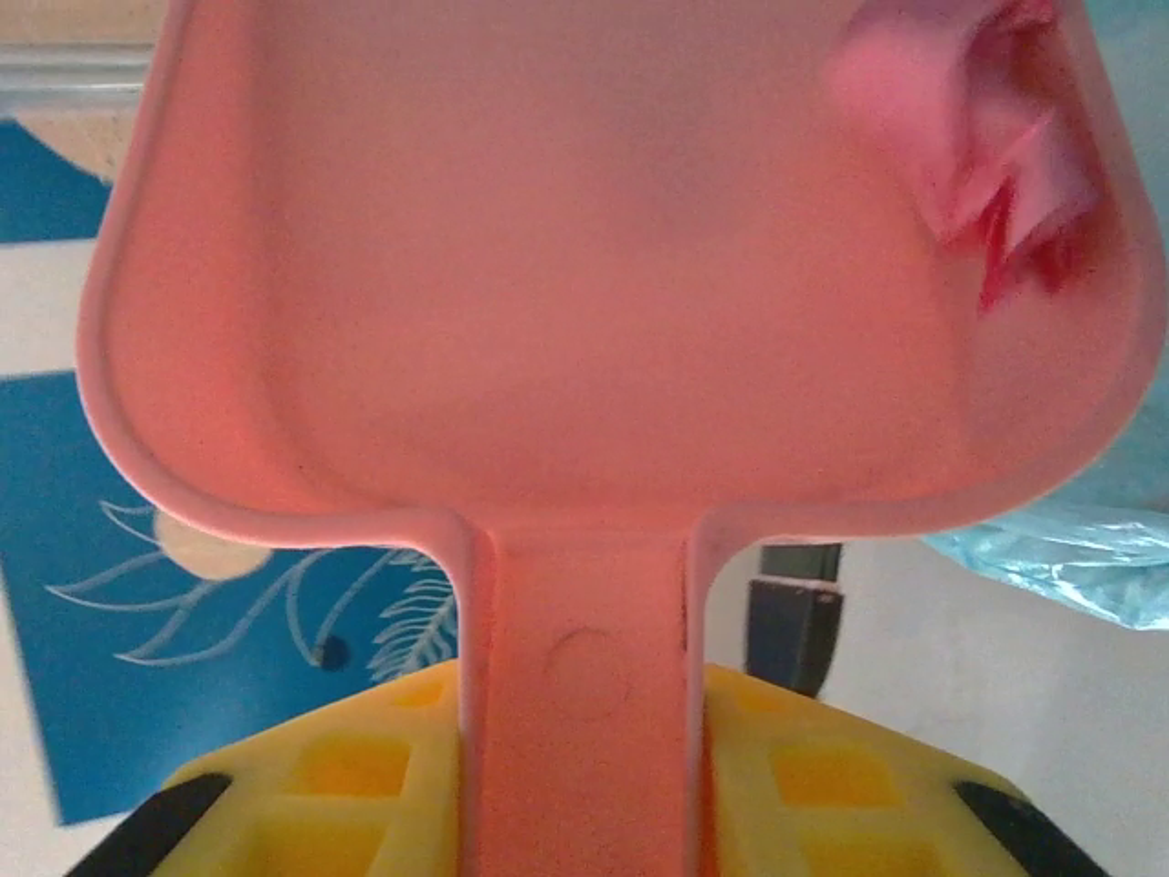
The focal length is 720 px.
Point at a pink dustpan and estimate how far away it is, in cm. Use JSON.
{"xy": [585, 274], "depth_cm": 11.9}
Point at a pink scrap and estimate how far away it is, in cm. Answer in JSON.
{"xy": [978, 137], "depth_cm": 10.4}
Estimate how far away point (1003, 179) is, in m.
0.100
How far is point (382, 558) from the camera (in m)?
0.696
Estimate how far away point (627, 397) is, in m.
0.114
